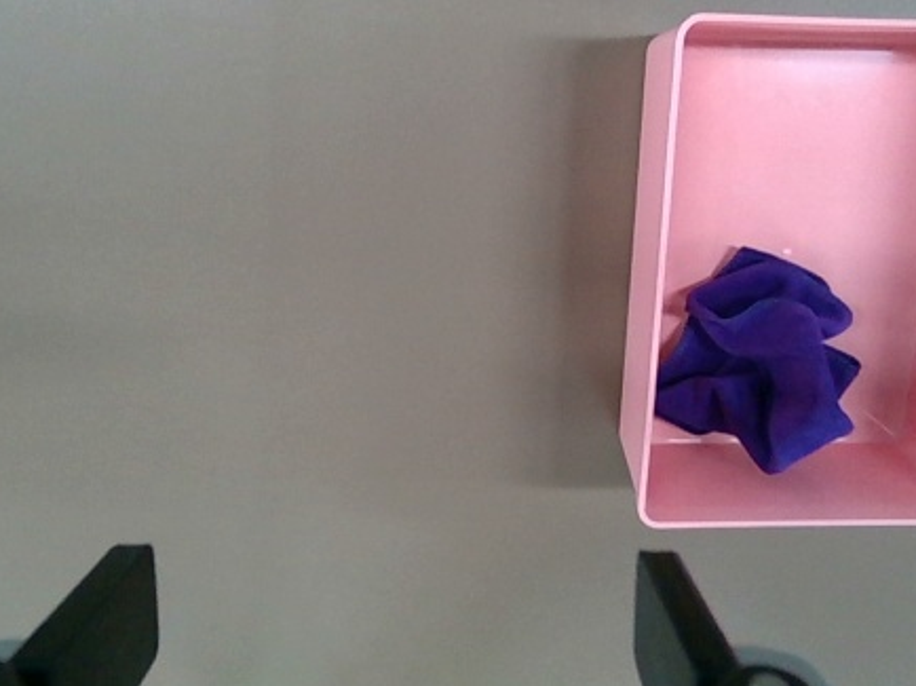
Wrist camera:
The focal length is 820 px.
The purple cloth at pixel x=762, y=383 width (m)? Around 0.115 m across.
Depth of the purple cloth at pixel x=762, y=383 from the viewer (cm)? 57.9 cm from the camera.
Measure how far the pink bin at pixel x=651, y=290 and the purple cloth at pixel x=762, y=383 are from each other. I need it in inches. 5.4 in
